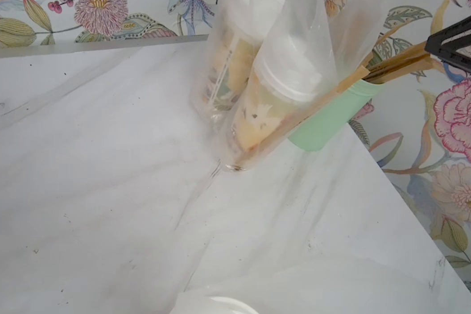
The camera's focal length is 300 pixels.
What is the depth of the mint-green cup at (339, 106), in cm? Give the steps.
Actual span ≈ 14.5 cm
Edge pixels: (299, 147), (366, 81)
Span in the image = √((366 − 299)² + (147 − 81)²) = 94 px
Distance = focal length × actual span ÷ span in the image = 300 × 14.5 ÷ 94 = 46.3 cm
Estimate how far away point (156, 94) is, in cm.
49.6
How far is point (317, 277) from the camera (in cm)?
44.4
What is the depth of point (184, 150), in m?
0.465
